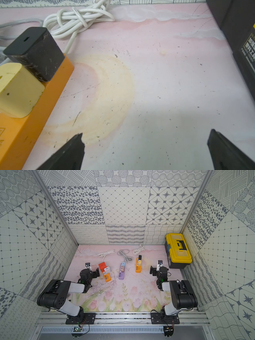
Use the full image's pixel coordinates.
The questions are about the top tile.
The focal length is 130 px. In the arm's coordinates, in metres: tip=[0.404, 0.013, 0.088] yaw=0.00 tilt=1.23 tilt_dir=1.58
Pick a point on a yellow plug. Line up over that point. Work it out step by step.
Yellow plug: pixel (8, 90)
Spot straight below the gripper: (146, 162)
Gap right in the image ≈ -0.139 m
Gap up in the image ≈ 0.044 m
Image right, in the arm's axes = (cos(yaw), sin(yaw)) = (cos(0.00), sin(0.00)) = (1.000, 0.000)
Image up, in the arm's axes = (-sin(yaw), cos(yaw)) = (0.000, 1.000)
Move = gap right × image right + gap up × image up = -0.139 × (1.000, 0.000) + 0.044 × (0.000, 1.000) = (-0.139, 0.044) m
Goal = tip + move = (0.404, 0.013) + (-0.139, 0.044) = (0.265, 0.057) m
Distance to move = √((-0.139)² + 0.044²) = 0.146 m
Already lined up (within 0.02 m)? 0.146 ≥ 0.02, so no
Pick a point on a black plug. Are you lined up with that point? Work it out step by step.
Black plug: pixel (34, 50)
Spot straight below the gripper: (146, 162)
Gap right in the image ≈ -0.134 m
Gap up in the image ≈ 0.090 m
Image right, in the arm's axes = (cos(yaw), sin(yaw)) = (cos(0.00), sin(0.00)) = (1.000, 0.000)
Image up, in the arm's axes = (-sin(yaw), cos(yaw)) = (0.000, 1.000)
Move = gap right × image right + gap up × image up = -0.134 × (1.000, 0.000) + 0.090 × (0.000, 1.000) = (-0.134, 0.090) m
Goal = tip + move = (0.404, 0.013) + (-0.134, 0.090) = (0.270, 0.103) m
Distance to move = √((-0.134)² + 0.090²) = 0.161 m
Lined up (within 0.02 m)? 0.161 ≥ 0.02, so no
